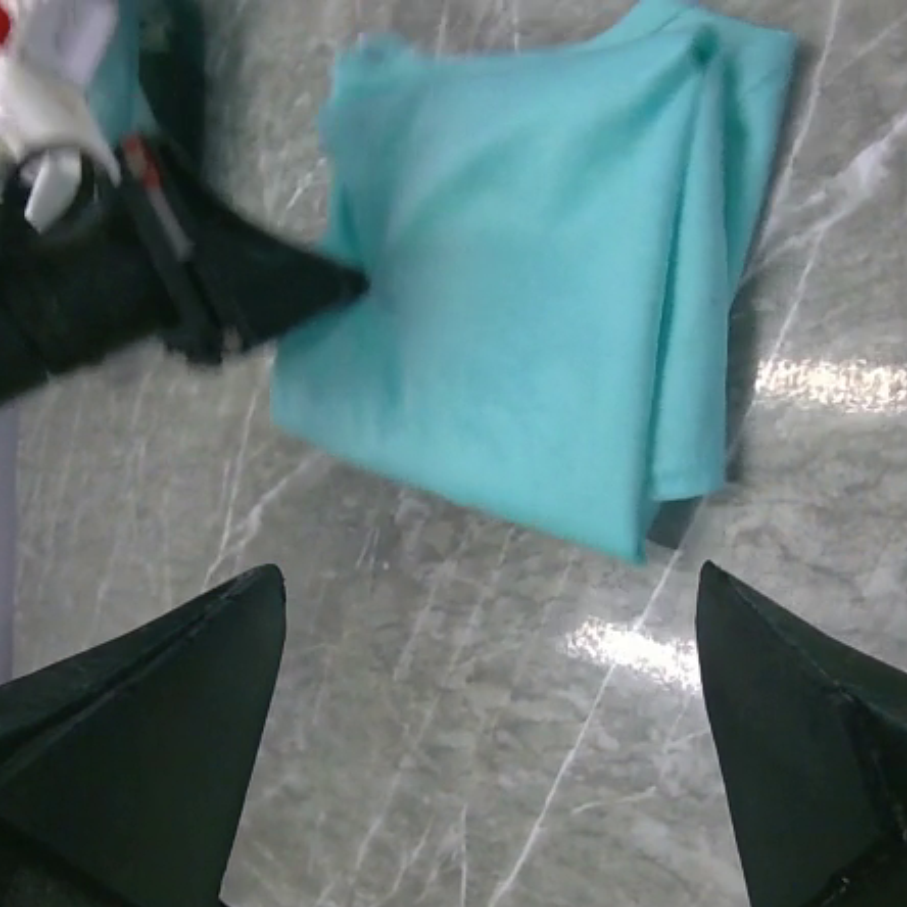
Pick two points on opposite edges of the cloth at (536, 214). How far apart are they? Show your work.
True size ≈ 19.1 cm
Endpoints: (482, 510), (568, 48)
Size in the image = √((568 − 482)² + (510 − 48)²) = 470 px
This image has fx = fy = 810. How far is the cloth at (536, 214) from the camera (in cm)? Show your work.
Distance = focal length × true size ÷ size in the image = 810 × 19.1 ÷ 470 = 32.9 cm
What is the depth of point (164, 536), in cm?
56.7
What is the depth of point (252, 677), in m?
0.13
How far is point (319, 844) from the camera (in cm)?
46.1
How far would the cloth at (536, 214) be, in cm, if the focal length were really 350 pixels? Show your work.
Distance = focal length × true size ÷ size in the image = 350 × 19.1 ÷ 470 = 14.2 cm
